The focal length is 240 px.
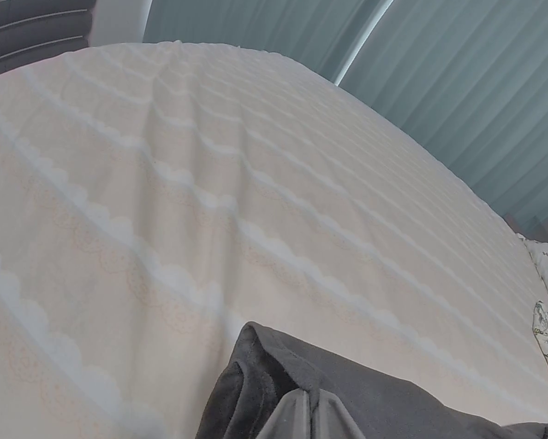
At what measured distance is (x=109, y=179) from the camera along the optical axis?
7.16 inches

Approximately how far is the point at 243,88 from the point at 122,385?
19.75 inches

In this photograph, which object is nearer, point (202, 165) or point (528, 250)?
point (202, 165)

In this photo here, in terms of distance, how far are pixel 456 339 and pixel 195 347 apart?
0.274 m

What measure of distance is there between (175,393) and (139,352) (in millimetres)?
29

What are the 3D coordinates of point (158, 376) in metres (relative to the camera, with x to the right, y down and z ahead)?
(-0.063, 0.077, 0.102)

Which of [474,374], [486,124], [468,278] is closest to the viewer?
[474,374]

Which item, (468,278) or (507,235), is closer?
(468,278)

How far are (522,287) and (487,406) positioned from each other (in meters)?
0.578

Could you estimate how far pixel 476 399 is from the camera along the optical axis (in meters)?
0.148

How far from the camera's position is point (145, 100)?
0.955 ft

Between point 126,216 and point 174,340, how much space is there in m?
0.095

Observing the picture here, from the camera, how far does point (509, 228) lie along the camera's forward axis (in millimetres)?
931

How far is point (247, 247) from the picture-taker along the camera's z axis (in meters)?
0.186

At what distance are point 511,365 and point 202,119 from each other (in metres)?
0.567

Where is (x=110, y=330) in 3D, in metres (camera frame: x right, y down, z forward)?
(-0.091, 0.055, 0.109)

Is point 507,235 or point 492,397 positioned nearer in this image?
point 492,397

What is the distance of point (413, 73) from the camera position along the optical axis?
3.697ft

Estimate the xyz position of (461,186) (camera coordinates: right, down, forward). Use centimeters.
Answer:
(81.1, -18.5, 87.4)

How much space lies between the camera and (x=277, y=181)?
10.47 inches

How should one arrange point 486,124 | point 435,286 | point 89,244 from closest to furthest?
point 89,244, point 435,286, point 486,124

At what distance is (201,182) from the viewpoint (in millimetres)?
217

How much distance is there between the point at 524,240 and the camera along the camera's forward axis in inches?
35.88
